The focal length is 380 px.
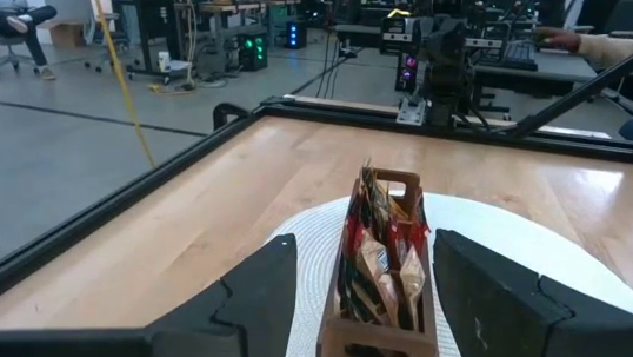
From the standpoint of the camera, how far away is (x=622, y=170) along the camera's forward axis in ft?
2.038

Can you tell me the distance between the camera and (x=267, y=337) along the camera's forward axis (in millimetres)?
73

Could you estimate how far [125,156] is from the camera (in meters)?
2.606

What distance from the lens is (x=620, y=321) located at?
0.181ft

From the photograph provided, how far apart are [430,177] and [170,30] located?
445.3cm

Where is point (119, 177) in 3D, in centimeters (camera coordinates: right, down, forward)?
(-119.6, -0.8, 233.8)

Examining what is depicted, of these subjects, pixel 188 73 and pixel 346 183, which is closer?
pixel 346 183

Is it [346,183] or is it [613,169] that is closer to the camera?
[346,183]

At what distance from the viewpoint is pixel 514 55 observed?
3.551 ft

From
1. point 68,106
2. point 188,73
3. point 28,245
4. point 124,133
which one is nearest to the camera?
point 28,245

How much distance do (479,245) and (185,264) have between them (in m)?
0.347

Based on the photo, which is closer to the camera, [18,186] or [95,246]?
[95,246]

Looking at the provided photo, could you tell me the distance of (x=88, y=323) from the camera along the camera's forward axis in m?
0.317

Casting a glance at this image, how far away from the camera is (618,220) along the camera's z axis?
475 mm

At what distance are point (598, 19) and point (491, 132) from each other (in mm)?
4548

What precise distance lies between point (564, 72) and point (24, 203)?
2.487 m

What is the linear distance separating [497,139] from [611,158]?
0.194m

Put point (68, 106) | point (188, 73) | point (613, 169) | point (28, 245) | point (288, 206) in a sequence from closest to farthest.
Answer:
point (28, 245) → point (288, 206) → point (613, 169) → point (68, 106) → point (188, 73)

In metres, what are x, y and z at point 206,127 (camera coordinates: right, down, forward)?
(-0.895, -0.413, 3.127)

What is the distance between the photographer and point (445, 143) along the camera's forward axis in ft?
2.312

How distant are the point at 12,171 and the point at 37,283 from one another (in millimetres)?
2572

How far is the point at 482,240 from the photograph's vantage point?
1.396 ft

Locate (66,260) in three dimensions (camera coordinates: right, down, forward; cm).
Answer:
(-25.1, 8.3, 38.6)
